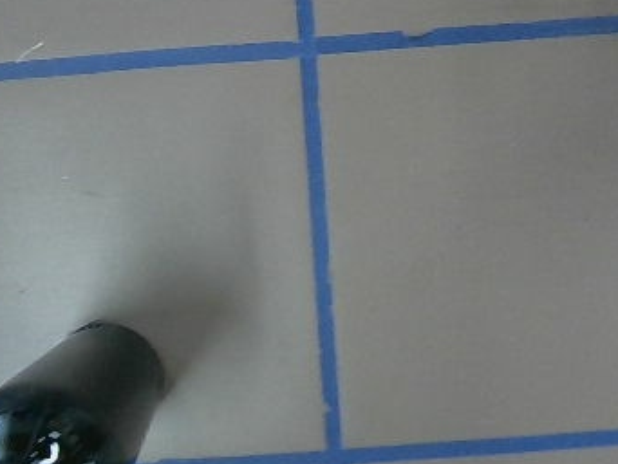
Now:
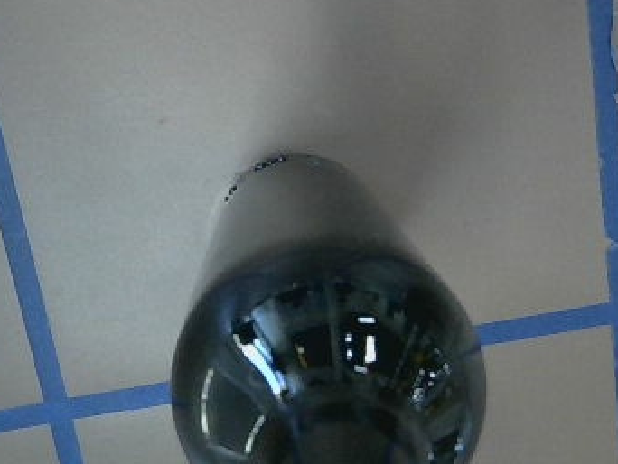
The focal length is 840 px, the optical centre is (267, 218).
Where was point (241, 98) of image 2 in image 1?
[76, 282]
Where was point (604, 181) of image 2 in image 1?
[322, 364]
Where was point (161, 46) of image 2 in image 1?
[27, 242]
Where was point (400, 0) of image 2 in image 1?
[187, 229]
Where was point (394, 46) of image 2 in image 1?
[182, 258]
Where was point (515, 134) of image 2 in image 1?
[261, 325]
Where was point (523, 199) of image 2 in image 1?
[265, 370]
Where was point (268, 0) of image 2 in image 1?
[100, 220]
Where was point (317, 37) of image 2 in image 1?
[130, 247]
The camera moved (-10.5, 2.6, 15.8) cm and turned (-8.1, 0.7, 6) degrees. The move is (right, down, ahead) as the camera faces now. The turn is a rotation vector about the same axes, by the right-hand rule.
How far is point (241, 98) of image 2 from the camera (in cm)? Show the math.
In image 1: (76, 282)
Lens distortion: small
Corrected for the turn = (76, 282) rotated by (8.1, -0.7, -6) degrees = (67, 183)
Shift in x = 67 - 241 = -174 px
Pixels from centre = 67 - 267 = -200 px
Depth = (focal length * move right - pixels from centre * move ahead) / shift = (840 * (-10.5) - (-200) * 15.8) / (-174) = (-8820 - (-3160)) / (-174) = -5660 / (-174) = 32.5 cm
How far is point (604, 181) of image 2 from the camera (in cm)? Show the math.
In image 1: (322, 364)
Lens distortion: small
Corrected for the turn = (322, 364) rotated by (8.1, -0.7, -6) degrees = (320, 238)
Shift in x = 320 - 604 = -284 px
Pixels from centre = 320 - 267 = 53 px
Depth = (focal length * move right - pixels from centre * move ahead) / shift = (840 * (-10.5) - 53 * 15.8) / (-284) = (-8820 - 837.4) / (-284) = -9657.4 / (-284) = 34.0 cm
